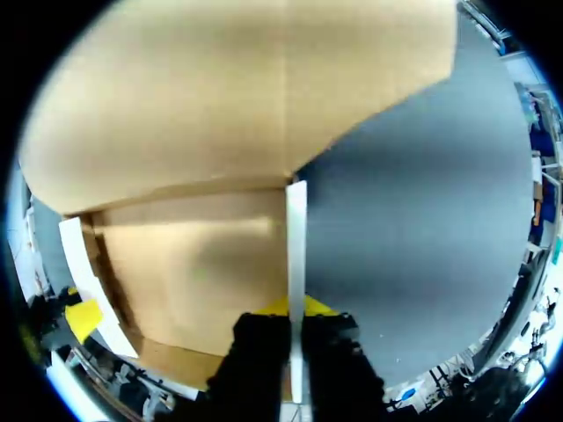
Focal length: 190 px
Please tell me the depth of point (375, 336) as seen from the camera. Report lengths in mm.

126 mm or so.

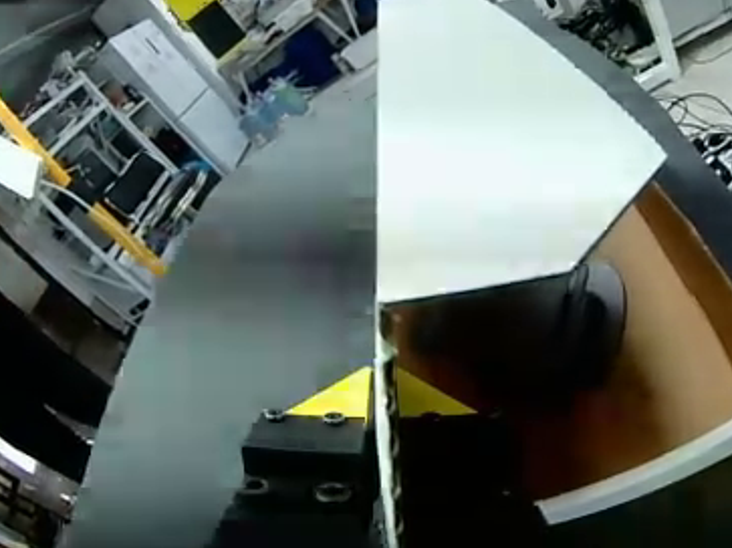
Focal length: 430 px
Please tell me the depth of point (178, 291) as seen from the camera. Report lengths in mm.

571 mm or so.

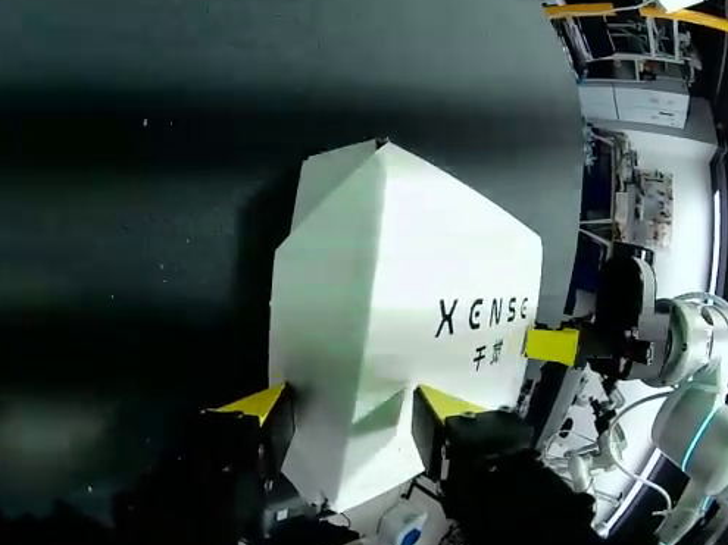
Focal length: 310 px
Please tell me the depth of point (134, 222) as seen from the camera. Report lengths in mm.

81 mm or so.

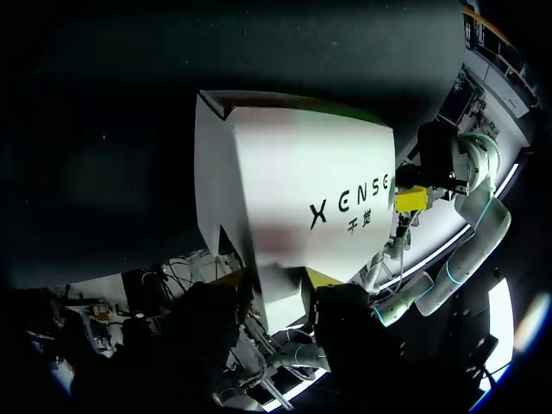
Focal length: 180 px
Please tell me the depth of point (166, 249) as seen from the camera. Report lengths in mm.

187 mm or so.

